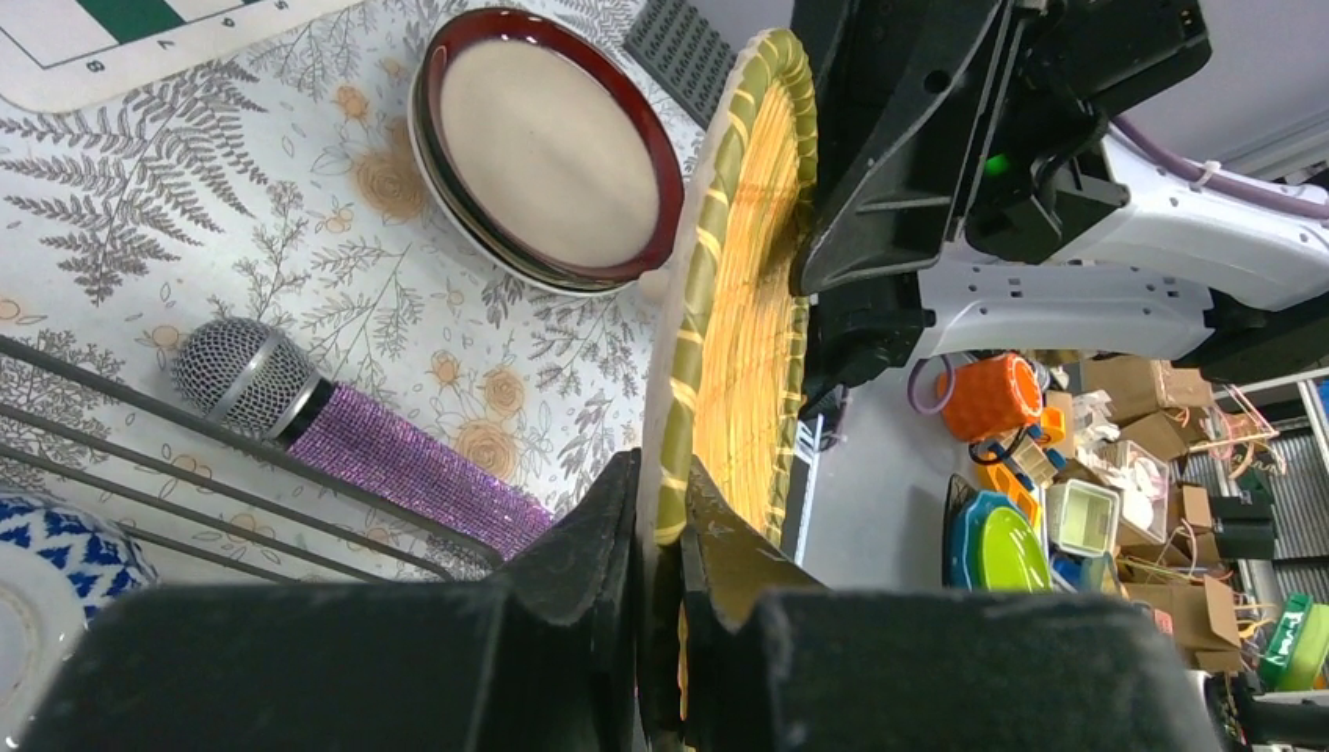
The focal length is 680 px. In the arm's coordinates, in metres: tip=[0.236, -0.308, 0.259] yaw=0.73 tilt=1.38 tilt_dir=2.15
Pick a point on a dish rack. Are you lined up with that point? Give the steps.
Dish rack: pixel (472, 560)
Where the gripper would land, going straight down: (332, 595)
Error right in the image ≈ 0.068 m
Error up in the image ≈ 0.026 m
Image right, in the arm's axes = (cos(yaw), sin(yaw)) = (cos(0.73), sin(0.73)) = (0.745, 0.667)
Image up, in the arm's axes = (-sin(yaw), cos(yaw)) = (-0.667, 0.745)
Move = error right × image right + error up × image up = 0.068 × (0.745, 0.667) + 0.026 × (-0.667, 0.745) = (0.033, 0.065) m
New position = tip + move = (0.236, -0.308) + (0.033, 0.065) = (0.269, -0.243) m
Length of the move = √(0.033² + 0.065²) = 0.073 m
Lined up (within 0.02 m)? 0.073 ≥ 0.02, so no
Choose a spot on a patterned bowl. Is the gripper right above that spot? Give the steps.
Patterned bowl: pixel (71, 563)
Where the gripper would land, going straight down: (332, 595)
Error right in the image ≈ -0.097 m
Error up in the image ≈ -0.007 m (as if seen from straight overhead; perspective puts the point's pixel above the landing spot)
Image right, in the arm's axes = (cos(yaw), sin(yaw)) = (cos(0.73), sin(0.73)) = (0.745, 0.667)
Image up, in the arm's axes = (-sin(yaw), cos(yaw)) = (-0.667, 0.745)
Move = error right × image right + error up × image up = -0.097 × (0.745, 0.667) + (-0.007) × (-0.667, 0.745) = (-0.068, -0.070) m
New position = tip + move = (0.236, -0.308) + (-0.068, -0.070) = (0.168, -0.378) m
Length of the move = √((-0.068)² + (-0.070)²) = 0.098 m
Lined up (within 0.02 m)? 0.098 ≥ 0.02, so no
